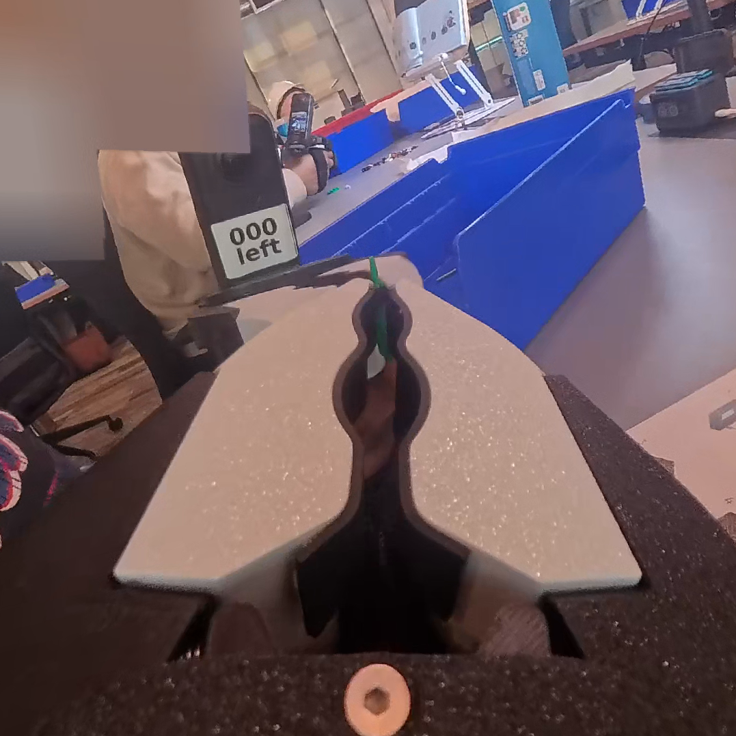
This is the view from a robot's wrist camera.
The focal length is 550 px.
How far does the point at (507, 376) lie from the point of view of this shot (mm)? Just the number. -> 95
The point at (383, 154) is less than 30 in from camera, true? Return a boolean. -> False
